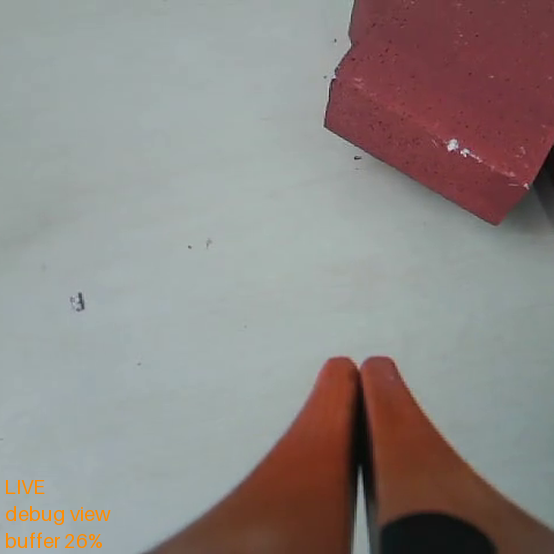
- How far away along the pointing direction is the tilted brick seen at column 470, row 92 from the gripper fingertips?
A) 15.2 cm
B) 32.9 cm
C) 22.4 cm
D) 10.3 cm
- C
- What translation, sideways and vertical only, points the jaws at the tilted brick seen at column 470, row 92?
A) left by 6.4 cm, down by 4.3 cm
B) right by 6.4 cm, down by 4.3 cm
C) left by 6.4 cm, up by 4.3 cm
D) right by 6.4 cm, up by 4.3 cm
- D
